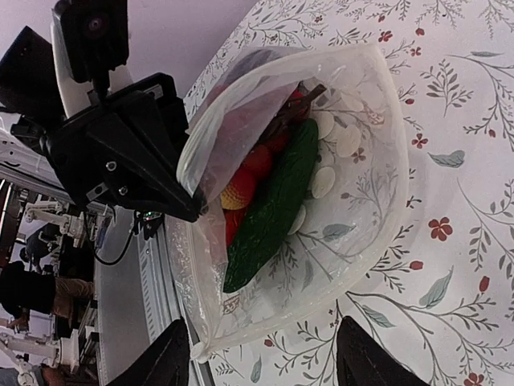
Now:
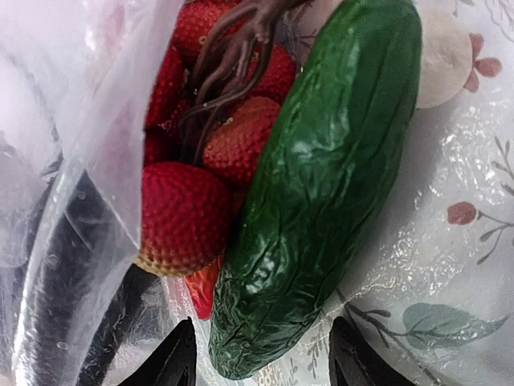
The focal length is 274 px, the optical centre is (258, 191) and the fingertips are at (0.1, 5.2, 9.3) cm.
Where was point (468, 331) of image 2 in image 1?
[345, 230]
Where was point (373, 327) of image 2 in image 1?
[309, 239]
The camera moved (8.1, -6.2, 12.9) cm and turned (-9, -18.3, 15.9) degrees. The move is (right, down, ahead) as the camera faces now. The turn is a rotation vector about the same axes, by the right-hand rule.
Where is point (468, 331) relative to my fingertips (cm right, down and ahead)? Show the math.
In image 1: (345, 230)
Lens distortion: too large to triangulate
Depth ≈ 4.7 cm
Right of the camera ≈ 5.2 cm
Down from the camera ≈ 3.4 cm
Offset = (right, down, depth) - fingertips = (5.2, 3.4, 4.7) - (0.1, 5.2, 9.3) = (5.1, -1.8, -4.6) cm
Between the fingers? no
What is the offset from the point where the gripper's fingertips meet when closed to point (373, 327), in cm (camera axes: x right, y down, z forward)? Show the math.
In image 1: (309, 239)
Lens distortion: too large to triangulate
Depth ≈ 7.8 cm
Right of the camera ≈ 3.8 cm
Down from the camera ≈ 4.5 cm
Offset = (right, down, depth) - fingertips = (3.8, 4.5, 7.8) - (0.1, 5.2, 9.3) = (3.7, -0.7, -1.5) cm
Between the fingers? maybe
